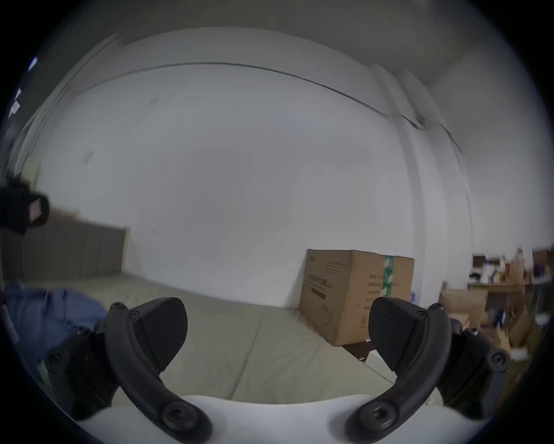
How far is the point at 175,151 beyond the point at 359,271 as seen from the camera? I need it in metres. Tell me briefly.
Roughly 0.5 metres.
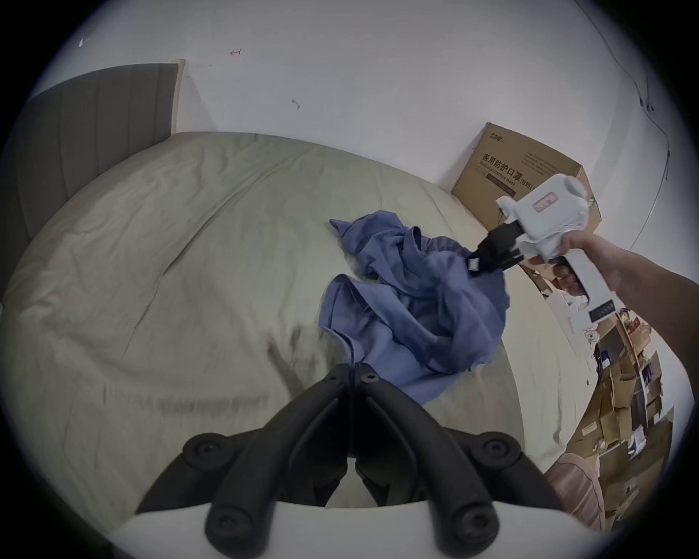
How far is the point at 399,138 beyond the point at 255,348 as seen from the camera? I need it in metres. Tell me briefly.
Roughly 0.7 metres.
